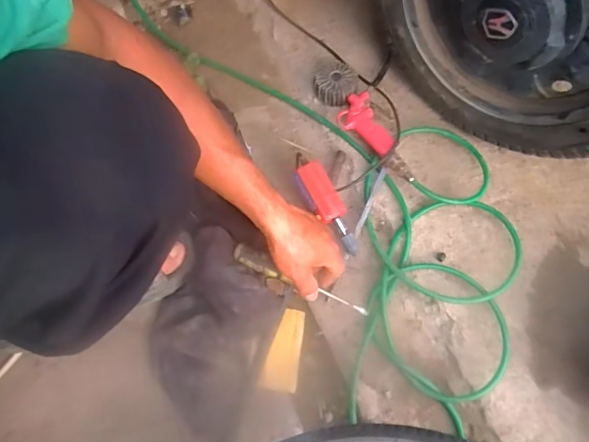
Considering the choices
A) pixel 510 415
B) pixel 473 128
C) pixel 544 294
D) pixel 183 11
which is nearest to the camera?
pixel 510 415

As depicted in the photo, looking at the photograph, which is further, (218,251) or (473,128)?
(473,128)

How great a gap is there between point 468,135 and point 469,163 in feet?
0.152

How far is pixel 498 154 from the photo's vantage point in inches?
27.26

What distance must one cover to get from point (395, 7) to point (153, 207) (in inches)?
21.21

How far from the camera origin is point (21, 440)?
0.547m

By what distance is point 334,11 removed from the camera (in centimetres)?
80.9

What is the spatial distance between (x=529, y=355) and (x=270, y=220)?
41.0 cm

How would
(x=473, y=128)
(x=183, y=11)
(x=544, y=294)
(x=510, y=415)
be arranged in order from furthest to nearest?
1. (x=183, y=11)
2. (x=473, y=128)
3. (x=544, y=294)
4. (x=510, y=415)

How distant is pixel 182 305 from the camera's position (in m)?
0.587

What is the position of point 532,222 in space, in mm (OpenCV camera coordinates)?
(372, 2, 651)

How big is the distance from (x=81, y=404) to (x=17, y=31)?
19.50 inches

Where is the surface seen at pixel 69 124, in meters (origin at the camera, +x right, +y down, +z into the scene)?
(-0.124, -0.053, 0.239)

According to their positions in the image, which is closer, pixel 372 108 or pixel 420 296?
pixel 420 296

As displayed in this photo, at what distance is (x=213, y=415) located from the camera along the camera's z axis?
0.562m

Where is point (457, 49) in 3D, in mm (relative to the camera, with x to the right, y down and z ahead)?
(235, -247, 602)

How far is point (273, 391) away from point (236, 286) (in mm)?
150

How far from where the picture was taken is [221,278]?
0.561 m

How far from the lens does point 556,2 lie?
0.443m

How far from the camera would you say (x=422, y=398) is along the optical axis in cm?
57.2

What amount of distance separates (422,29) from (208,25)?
44.0 cm

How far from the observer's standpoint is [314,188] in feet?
2.027
